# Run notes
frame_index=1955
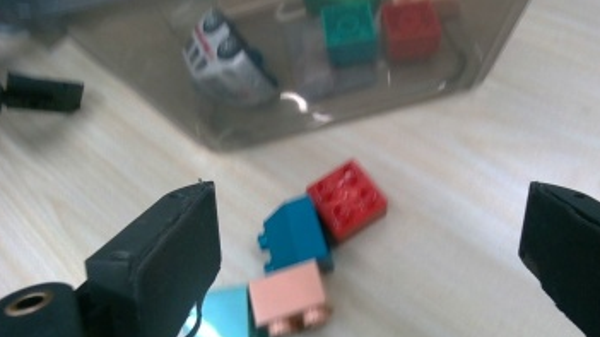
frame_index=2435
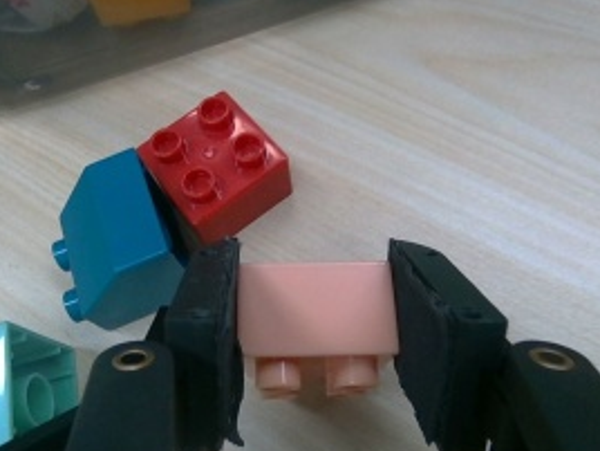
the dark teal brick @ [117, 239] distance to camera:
11.2 cm
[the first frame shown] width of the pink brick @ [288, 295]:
3.2 cm
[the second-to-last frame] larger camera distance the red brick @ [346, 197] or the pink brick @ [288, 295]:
the red brick
